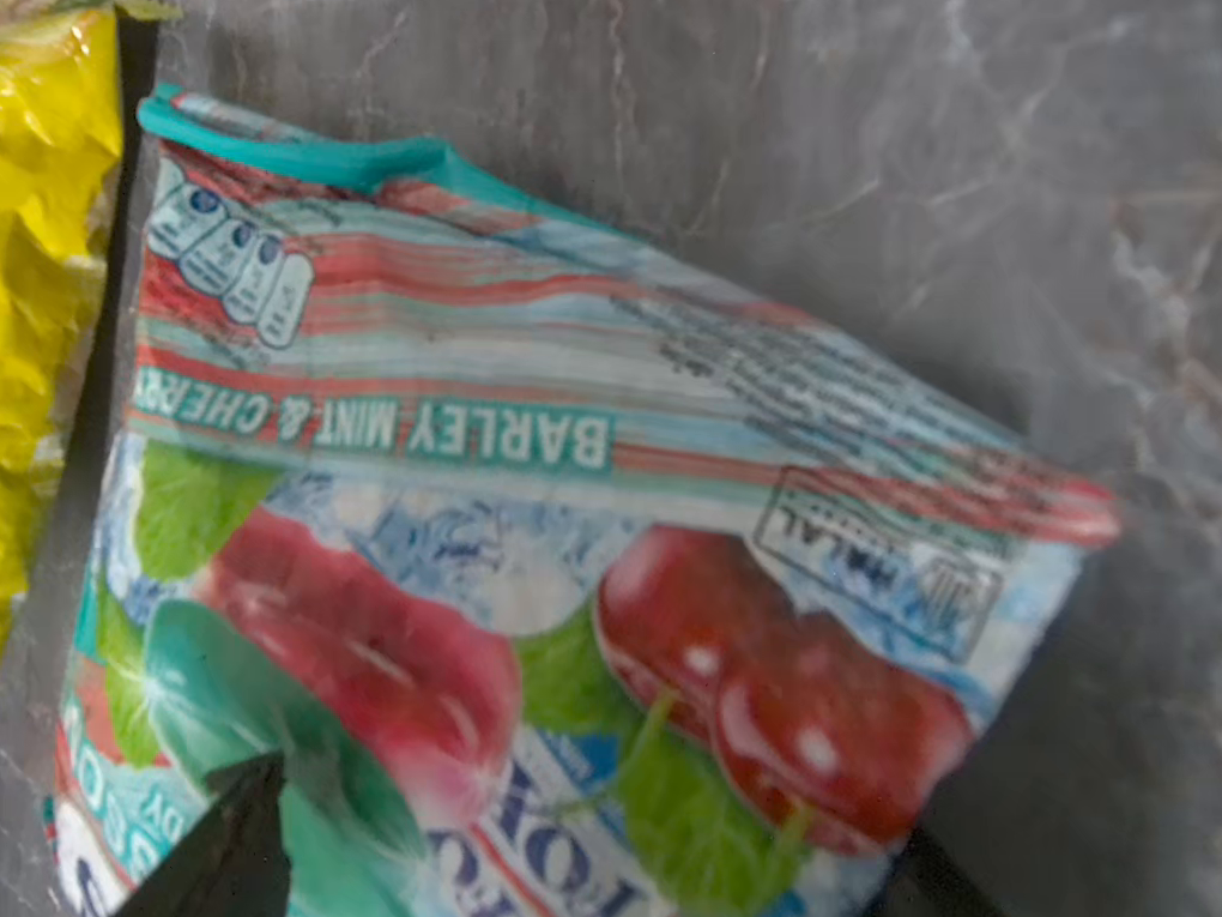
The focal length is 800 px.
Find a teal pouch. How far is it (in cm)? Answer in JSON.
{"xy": [515, 625], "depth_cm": 8.4}
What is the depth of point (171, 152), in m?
0.120
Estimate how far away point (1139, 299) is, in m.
0.077
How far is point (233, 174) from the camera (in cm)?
11.5
